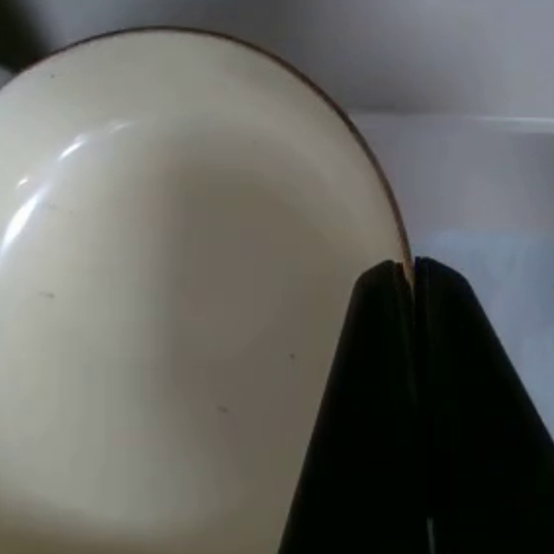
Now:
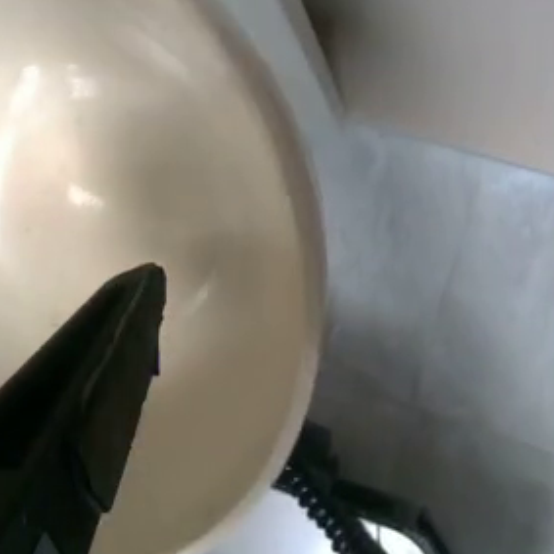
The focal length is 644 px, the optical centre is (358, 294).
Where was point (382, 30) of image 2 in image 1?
hidden
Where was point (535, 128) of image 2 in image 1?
[451, 191]
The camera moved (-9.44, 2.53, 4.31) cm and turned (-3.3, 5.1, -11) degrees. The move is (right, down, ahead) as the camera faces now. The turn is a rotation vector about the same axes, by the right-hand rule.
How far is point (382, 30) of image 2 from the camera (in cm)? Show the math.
Match in image 1: hidden, so can't triangulate
Estimated depth: about 54.2 cm
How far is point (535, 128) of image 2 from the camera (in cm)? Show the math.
Match in image 1: (451, 191)
Lens distortion: small
With the camera's turn undone = (451, 191) rotated by (3.3, -5.1, 11) degrees = (415, 168)
Shift in x = 415 - 535 = -120 px
Pixels from centre = 415 - 358 = 57 px
Depth = (focal length * move right - pixels from centre * move ahead) / shift = (644 * (-9.44) - 57 * 4.31) / (-120) = (-6079.36 - 245.67) / (-120) = -6325.03 / (-120) = 52.7 cm
